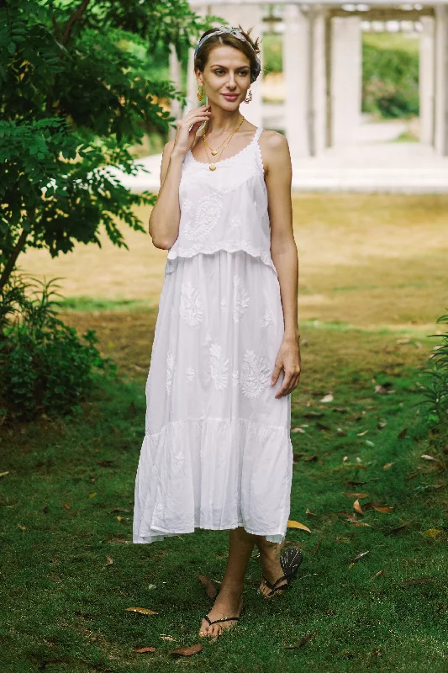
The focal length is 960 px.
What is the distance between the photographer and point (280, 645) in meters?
3.29

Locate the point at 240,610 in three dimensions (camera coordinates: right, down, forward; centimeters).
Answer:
(6, 101, 355)

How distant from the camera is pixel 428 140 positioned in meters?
25.1

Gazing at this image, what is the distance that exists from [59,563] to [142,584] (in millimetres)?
438

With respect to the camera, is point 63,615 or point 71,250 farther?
point 71,250

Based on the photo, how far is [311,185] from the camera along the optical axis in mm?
16422

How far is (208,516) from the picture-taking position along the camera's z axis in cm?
327

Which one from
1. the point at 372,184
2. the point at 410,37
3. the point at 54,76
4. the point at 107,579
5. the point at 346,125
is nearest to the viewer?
the point at 107,579

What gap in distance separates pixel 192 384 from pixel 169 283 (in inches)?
14.1

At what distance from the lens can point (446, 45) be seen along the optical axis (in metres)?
20.0

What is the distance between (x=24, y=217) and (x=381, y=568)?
9.06ft

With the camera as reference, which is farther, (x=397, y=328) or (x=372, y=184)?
(x=372, y=184)

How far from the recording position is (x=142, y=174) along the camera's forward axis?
1809cm

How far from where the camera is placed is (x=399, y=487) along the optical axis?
487cm

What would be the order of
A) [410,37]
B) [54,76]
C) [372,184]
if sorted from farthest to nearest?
1. [410,37]
2. [372,184]
3. [54,76]

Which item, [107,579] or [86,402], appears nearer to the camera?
[107,579]

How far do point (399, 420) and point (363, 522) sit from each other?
1.51 meters

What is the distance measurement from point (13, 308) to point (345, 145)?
18.2 meters

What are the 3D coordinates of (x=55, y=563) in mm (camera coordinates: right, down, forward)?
(-731, 980, 4152)

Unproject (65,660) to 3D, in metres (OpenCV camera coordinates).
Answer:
(-0.55, 1.12, 3.30)

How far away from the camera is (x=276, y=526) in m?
3.29

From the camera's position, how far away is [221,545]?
432 cm

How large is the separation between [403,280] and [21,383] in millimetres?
5545
